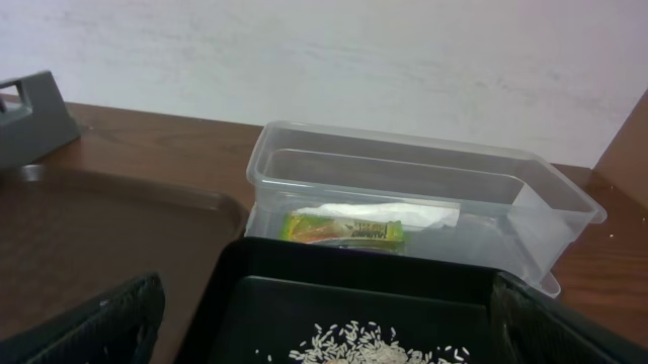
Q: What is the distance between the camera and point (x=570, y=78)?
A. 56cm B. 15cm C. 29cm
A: A.
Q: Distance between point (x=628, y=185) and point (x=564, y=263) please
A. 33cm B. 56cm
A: A.
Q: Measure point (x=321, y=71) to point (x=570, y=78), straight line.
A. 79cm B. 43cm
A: B.
